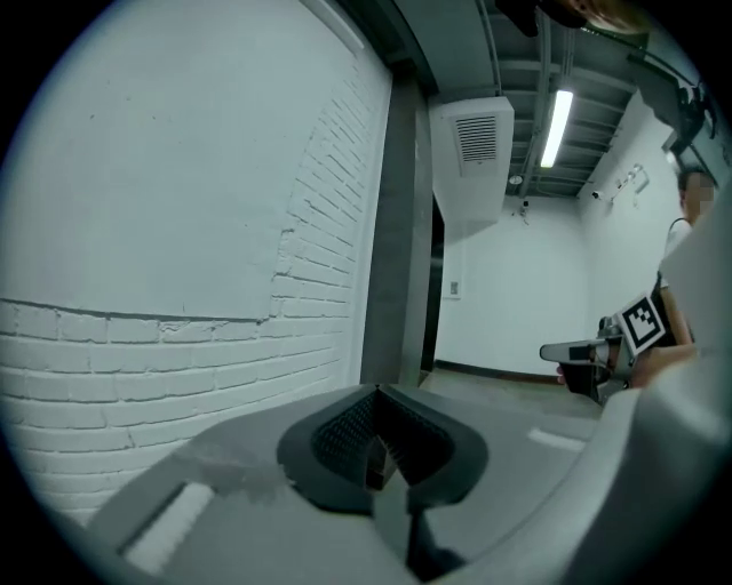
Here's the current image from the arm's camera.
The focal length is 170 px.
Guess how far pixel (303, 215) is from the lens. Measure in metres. 0.515
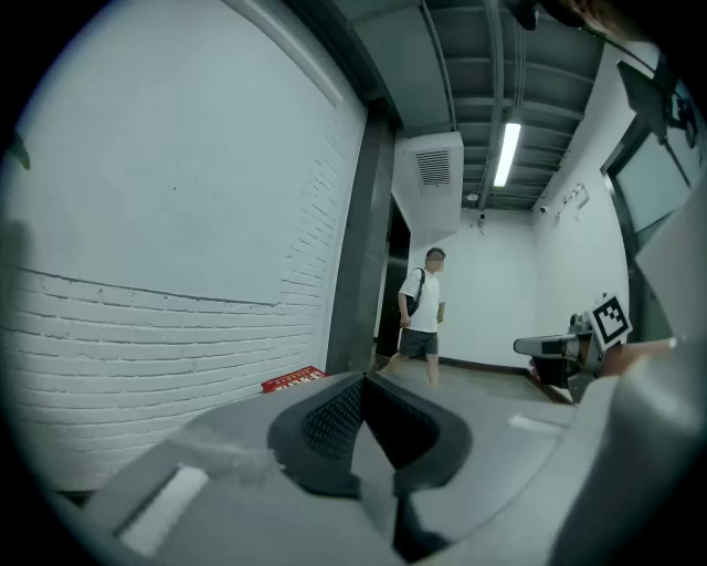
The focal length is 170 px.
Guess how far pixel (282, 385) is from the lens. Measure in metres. 0.708
